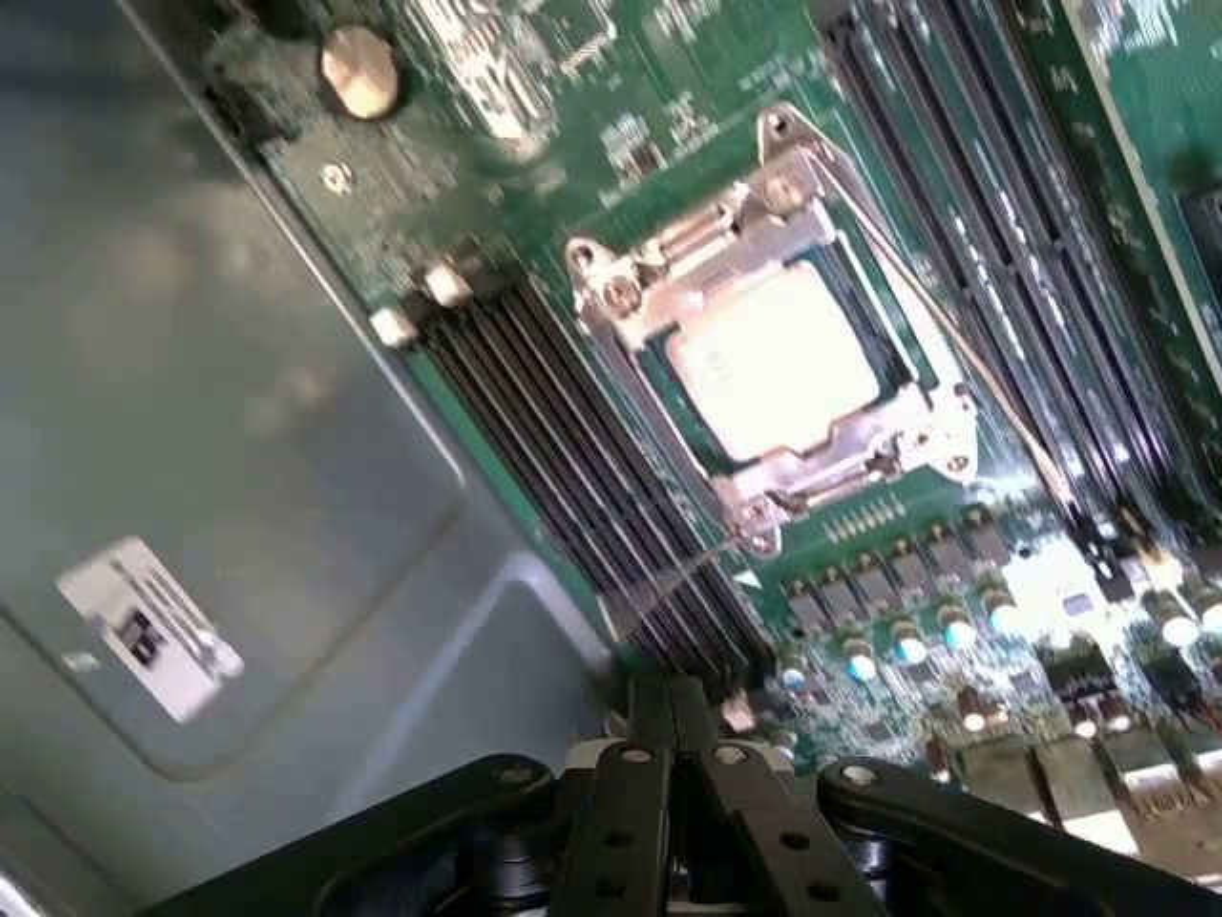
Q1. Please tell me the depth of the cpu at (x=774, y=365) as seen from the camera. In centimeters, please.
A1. 18.7 cm.

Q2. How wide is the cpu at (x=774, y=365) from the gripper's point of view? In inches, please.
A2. 1.7 in.

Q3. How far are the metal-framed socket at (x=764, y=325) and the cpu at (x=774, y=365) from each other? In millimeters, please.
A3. 10 mm.

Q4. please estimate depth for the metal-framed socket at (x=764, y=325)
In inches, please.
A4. 7.2 in.

